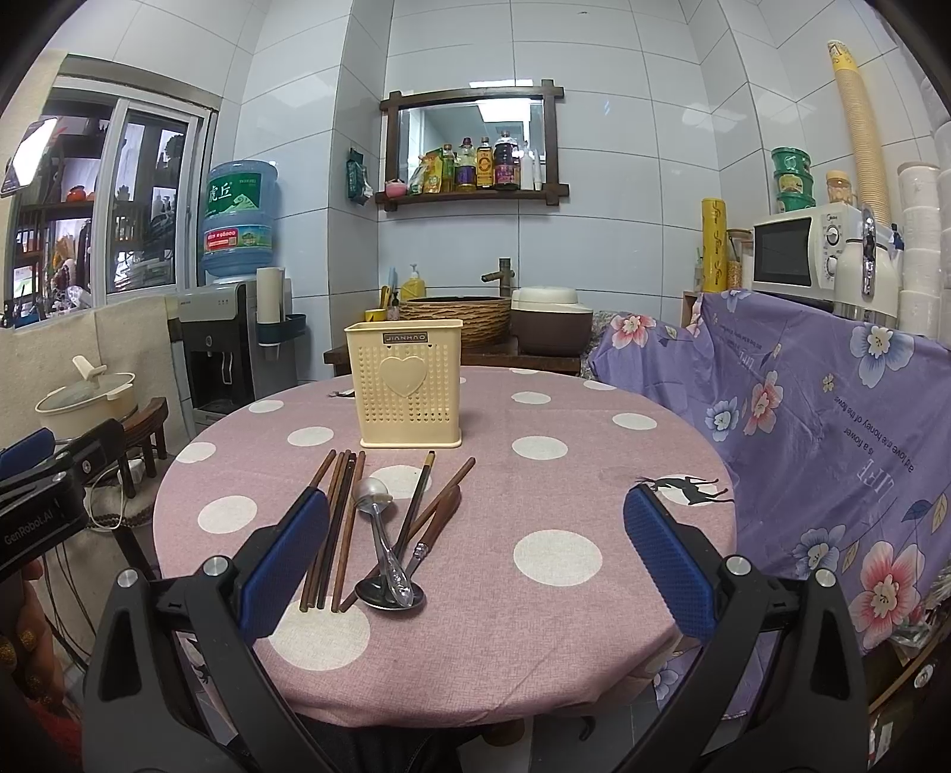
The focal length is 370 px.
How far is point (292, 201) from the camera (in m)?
1.056
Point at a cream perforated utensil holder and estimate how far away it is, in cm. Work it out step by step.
Pixel: (404, 366)
Edges: (353, 383), (459, 383)
Span in the image = 459 - 353 = 106 px
Physical span ~ 13.3 cm
Depth = focal length * physical span / span in the image = 370 * 13.3 / 106 = 46.4 cm
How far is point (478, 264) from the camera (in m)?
1.422
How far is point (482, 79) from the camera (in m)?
1.178
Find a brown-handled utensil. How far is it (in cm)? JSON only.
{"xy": [361, 457], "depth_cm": 42.4}
